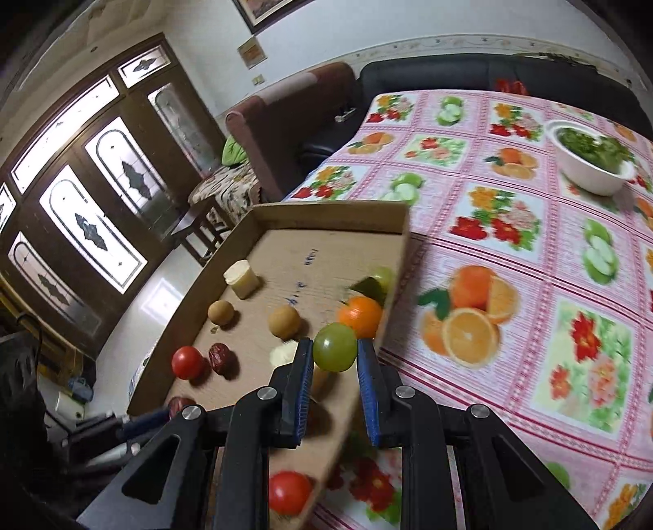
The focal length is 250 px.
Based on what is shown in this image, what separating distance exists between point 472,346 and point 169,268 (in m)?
2.905

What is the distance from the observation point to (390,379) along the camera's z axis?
9.0 cm

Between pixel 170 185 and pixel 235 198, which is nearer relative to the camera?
pixel 235 198

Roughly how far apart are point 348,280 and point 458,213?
140 mm

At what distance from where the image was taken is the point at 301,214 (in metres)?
0.286

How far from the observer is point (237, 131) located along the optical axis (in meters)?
1.070

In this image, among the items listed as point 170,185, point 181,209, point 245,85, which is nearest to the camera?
point 245,85

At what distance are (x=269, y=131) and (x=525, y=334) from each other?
1.356 m

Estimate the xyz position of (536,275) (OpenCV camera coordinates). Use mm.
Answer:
(174, -4, 164)

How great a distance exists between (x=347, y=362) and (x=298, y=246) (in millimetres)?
190

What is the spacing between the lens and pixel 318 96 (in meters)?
1.223

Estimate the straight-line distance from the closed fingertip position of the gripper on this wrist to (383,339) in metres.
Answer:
0.069

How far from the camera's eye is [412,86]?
104.6 centimetres

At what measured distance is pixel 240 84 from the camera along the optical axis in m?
1.918

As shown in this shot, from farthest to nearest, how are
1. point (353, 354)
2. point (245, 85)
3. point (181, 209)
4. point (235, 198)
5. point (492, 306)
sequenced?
point (181, 209), point (245, 85), point (235, 198), point (492, 306), point (353, 354)

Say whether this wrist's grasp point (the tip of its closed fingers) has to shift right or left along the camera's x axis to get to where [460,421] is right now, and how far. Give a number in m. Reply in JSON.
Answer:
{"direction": "right", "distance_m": 0.041}

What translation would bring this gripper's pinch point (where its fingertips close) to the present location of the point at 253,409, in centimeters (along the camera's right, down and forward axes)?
(-2.6, 0.4, -6.1)

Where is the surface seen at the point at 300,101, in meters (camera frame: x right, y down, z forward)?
(-0.188, -1.013, 1.150)

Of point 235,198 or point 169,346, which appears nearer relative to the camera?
point 169,346

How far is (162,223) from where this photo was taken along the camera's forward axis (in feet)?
7.981

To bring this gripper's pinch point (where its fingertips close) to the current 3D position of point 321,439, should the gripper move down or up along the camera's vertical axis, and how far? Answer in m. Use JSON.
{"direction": "down", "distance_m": 0.073}

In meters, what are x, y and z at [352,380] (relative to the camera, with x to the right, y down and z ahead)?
(0.014, 0.072, 0.171)

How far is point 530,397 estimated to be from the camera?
0.380 feet

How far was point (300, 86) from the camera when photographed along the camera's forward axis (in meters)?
1.113

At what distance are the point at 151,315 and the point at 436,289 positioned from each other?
8.336 ft

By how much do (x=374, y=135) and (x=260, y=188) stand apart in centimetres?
119.4
